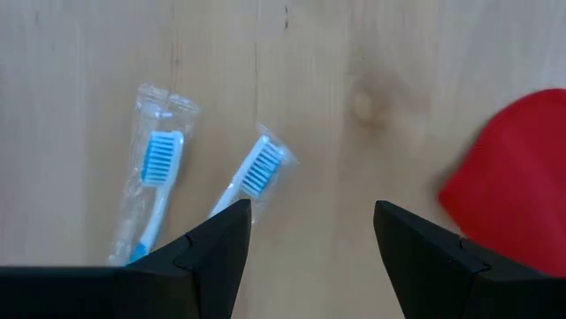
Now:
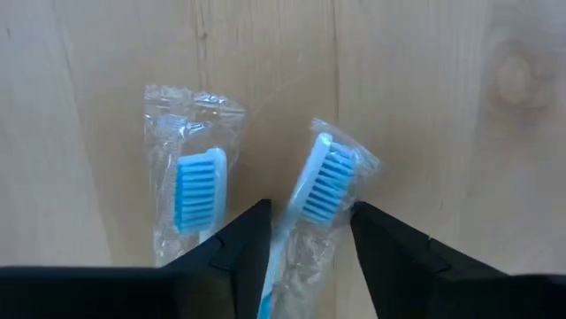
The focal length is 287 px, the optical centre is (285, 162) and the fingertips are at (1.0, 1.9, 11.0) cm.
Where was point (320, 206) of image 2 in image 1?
[255, 181]
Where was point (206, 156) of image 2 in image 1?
[170, 135]
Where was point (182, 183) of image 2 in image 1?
[151, 149]
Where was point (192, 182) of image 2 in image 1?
[158, 149]
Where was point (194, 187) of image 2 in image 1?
[158, 153]
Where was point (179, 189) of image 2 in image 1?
[148, 152]
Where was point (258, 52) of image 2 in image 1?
[210, 75]
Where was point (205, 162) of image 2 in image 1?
[169, 138]
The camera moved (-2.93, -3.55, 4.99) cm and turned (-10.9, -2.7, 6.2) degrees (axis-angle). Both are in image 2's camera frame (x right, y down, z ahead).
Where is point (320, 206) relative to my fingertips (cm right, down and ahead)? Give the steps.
Match in image 1: (255, 181)
Lens distortion: small
Corrected for the turn = (255, 181) rotated by (10.9, 2.7, -6.2) degrees = (268, 129)
Parallax in y = 129 - 206 = -77 px
Pixels from centre = 129 - 162 = -33 px
Depth = (focal length * move down - pixels from centre * move ahead) / parallax = (287 * (-3.55) - (-33) * 4.99) / (-77) = (-1018.85 - (-164.67)) / (-77) = -854.18 / (-77) = 11.1 cm
Right of the camera = (x - centre x) * depth / focal length = (320 - 285) * 11.1 / 287 = 1.4 cm
Down from the camera = (y - centre y) * depth / focal length = (206 - 162) * 11.1 / 287 = 1.7 cm
From the fingertips = (right, down, depth) - fingertips = (1.4, 1.7, 11.1) - (1.0, 1.9, 11.0) = (0.4, -0.2, 0.1) cm
Would the fingertips close on that exact spot? yes
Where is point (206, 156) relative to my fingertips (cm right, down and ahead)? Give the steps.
Match in image 1: (170, 135)
Lens distortion: small
Corrected for the turn = (170, 135) rotated by (10.9, 2.7, -6.2) degrees = (177, 92)
Parallax in y = 92 - 156 = -64 px
Pixels from centre = 92 - 162 = -70 px
Depth = (focal length * move down - pixels from centre * move ahead) / parallax = (287 * (-3.55) - (-70) * 4.99) / (-64) = (-1018.85 - (-349.3)) / (-64) = -669.55 / (-64) = 10.5 cm
Right of the camera = (x - centre x) * depth / focal length = (206 - 285) * 10.5 / 287 = -2.9 cm
Down from the camera = (y - centre y) * depth / focal length = (156 - 162) * 10.5 / 287 = -0.2 cm
From the fingertips = (right, down, depth) - fingertips = (-2.9, -0.2, 10.5) - (1.0, 1.9, 11.0) = (-3.9, -2.1, -0.5) cm
Would the fingertips close on that exact spot? no
